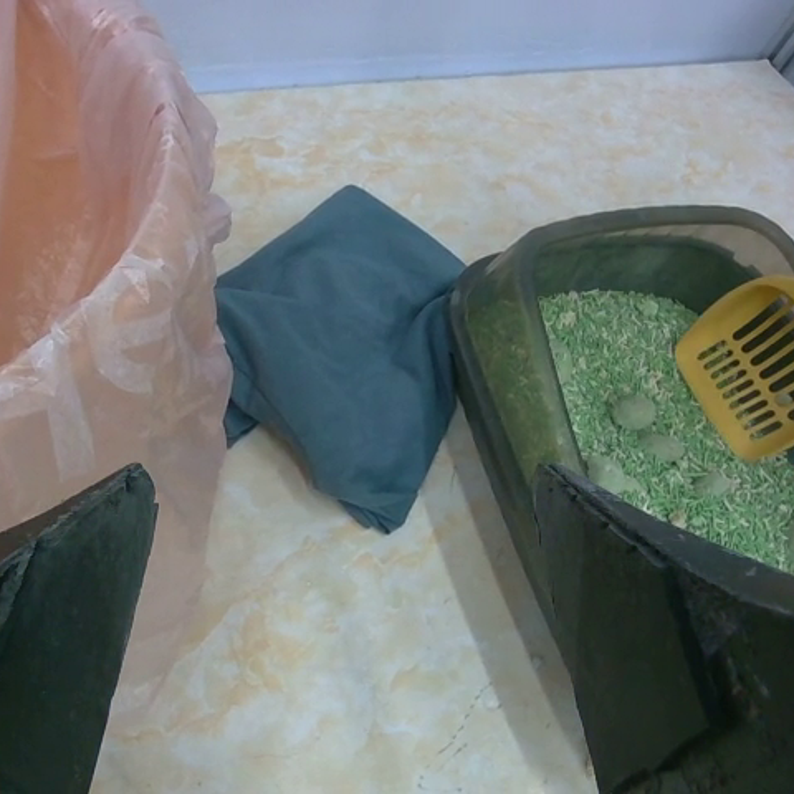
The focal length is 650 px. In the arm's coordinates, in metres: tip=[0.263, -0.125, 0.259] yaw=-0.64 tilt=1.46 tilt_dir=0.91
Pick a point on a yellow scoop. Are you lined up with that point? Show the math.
Yellow scoop: pixel (768, 363)
Spot straight below the gripper: (288, 677)
Error right in the image ~ 0.288 m
Error up in the image ~ 0.176 m
Image right, in the arm's axes = (cos(yaw), sin(yaw)) = (cos(-0.64), sin(-0.64)) = (0.802, -0.597)
Image up, in the arm's axes = (-sin(yaw), cos(yaw)) = (0.597, 0.802)
Move = error right * image right + error up * image up = 0.288 * (0.802, -0.597) + 0.176 * (0.597, 0.802) = (0.336, -0.031) m
Target = tip + move = (0.263, -0.125) + (0.336, -0.031) = (0.599, -0.156) m
Length of the move = sqrt(0.336**2 + (-0.031)**2) = 0.337 m
Lined up (within 0.02 m)? 0.337 >= 0.02, so no
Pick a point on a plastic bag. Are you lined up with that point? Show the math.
Plastic bag: pixel (14, 219)
Spot straight below the gripper: (288, 677)
Error right in the image ~ -0.151 m
Error up in the image ~ 0.177 m
Image right, in the arm's axes = (cos(yaw), sin(yaw)) = (cos(-0.64), sin(-0.64)) = (0.802, -0.597)
Image up, in the arm's axes = (-sin(yaw), cos(yaw)) = (0.597, 0.802)
Move = error right * image right + error up * image up = -0.151 * (0.802, -0.597) + 0.177 * (0.597, 0.802) = (-0.015, 0.232) m
Target = tip + move = (0.263, -0.125) + (-0.015, 0.232) = (0.248, 0.107) m
Length of the move = sqrt((-0.015)**2 + 0.232**2) = 0.232 m
Lined up (within 0.02 m)? 0.232 >= 0.02, so no
